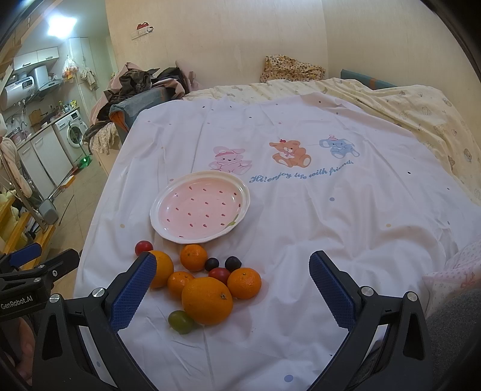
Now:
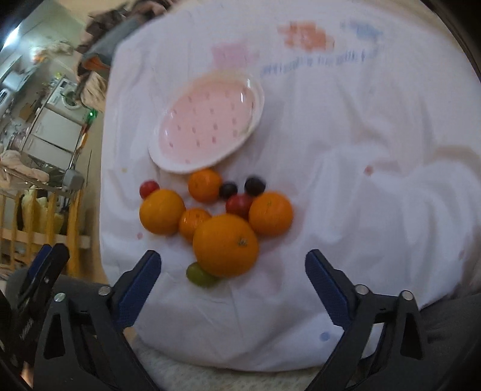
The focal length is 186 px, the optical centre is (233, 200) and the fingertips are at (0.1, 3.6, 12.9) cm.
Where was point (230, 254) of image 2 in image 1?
[214, 302]
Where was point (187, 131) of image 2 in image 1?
[183, 212]
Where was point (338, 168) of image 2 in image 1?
[298, 256]
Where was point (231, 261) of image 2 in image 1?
[213, 307]
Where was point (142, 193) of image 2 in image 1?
[137, 249]
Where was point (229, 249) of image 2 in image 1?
[214, 298]
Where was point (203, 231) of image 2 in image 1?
[192, 285]
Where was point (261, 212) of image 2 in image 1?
[238, 279]
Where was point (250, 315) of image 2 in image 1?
[221, 358]
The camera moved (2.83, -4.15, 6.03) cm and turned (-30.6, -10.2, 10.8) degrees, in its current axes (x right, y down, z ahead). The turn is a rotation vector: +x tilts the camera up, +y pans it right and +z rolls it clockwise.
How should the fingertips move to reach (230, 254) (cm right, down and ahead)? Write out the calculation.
Same point in image 1: (214, 302)
Lens distortion: too large to triangulate
Depth ~ 15.1 cm
Right of the camera ~ -0.2 cm
Down from the camera ~ 4.6 cm
From the fingertips = (right, down, depth) - fingertips = (-0.2, 4.6, 15.1) - (0.1, 3.6, 12.9) = (-0.3, 1.0, 2.2) cm
Is that point where the fingertips would close? no
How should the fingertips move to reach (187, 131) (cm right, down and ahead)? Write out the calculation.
Same point in image 1: (183, 212)
Lens distortion: too large to triangulate
Depth ~ 28.5 cm
Right of the camera ~ -7.6 cm
Down from the camera ~ -11.3 cm
From the fingertips = (right, down, depth) - fingertips = (-7.6, -11.3, 28.5) - (0.1, 3.6, 12.9) = (-7.7, -14.9, 15.6) cm
Is that point where the fingertips would close? no
